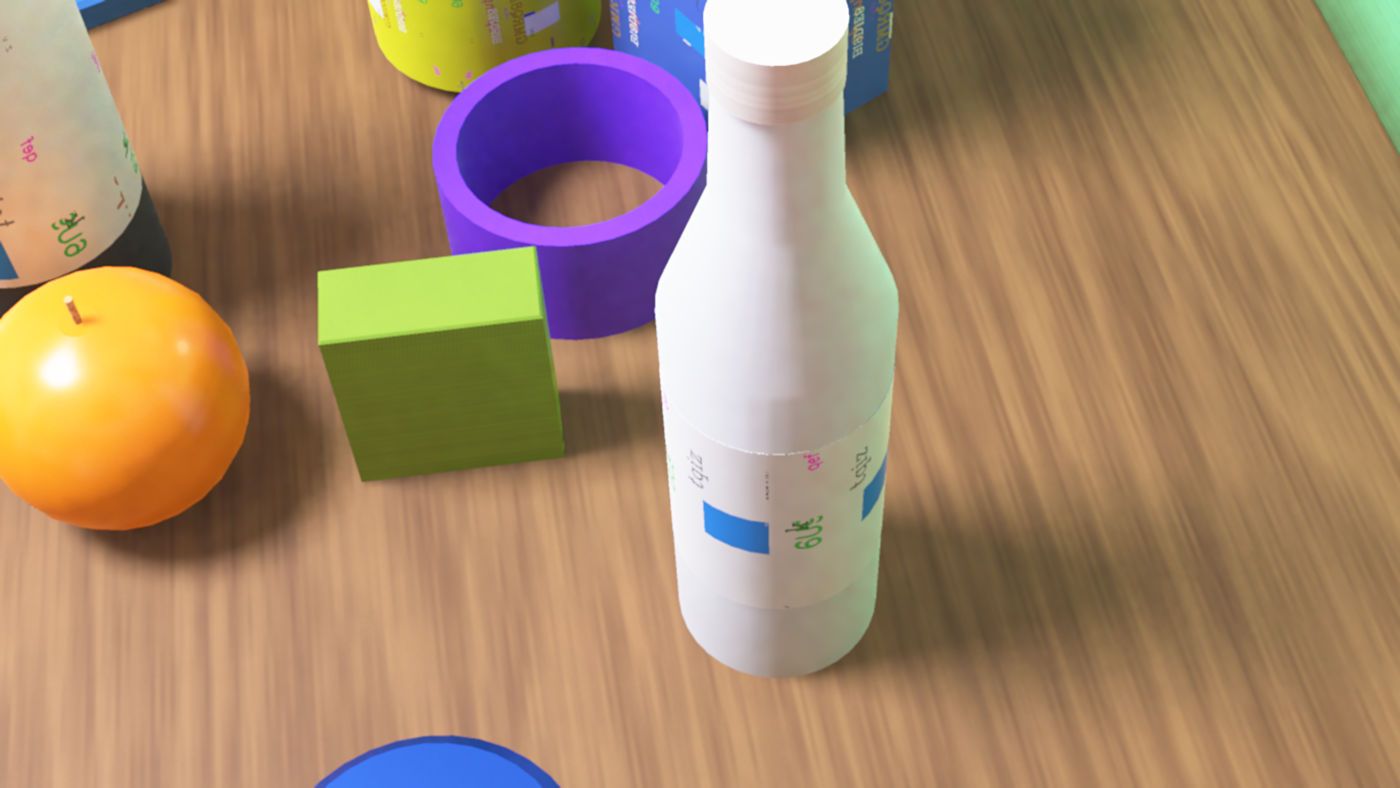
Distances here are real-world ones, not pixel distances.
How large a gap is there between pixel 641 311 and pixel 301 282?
4.79 inches

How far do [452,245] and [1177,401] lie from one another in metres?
0.247

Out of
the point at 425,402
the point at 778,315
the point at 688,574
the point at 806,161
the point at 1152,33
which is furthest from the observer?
the point at 1152,33

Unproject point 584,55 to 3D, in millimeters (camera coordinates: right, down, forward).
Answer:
(-40, -117, 653)

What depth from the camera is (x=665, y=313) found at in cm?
45.9

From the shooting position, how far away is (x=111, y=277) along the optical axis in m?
0.569

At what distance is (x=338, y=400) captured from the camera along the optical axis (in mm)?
571

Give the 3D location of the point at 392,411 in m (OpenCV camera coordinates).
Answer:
(-0.094, 0.005, 0.579)

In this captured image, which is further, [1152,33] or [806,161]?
[1152,33]

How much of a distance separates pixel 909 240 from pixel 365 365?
0.205 m

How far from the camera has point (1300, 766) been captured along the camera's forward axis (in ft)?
1.761

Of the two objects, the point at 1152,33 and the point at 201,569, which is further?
the point at 1152,33

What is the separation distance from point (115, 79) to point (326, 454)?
0.673 feet

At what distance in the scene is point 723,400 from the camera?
1.493 feet

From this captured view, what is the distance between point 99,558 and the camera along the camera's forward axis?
0.593 metres

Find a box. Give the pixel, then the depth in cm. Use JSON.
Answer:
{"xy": [441, 363], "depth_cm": 56.3}

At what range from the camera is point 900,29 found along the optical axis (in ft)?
2.380

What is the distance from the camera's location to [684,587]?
0.552m
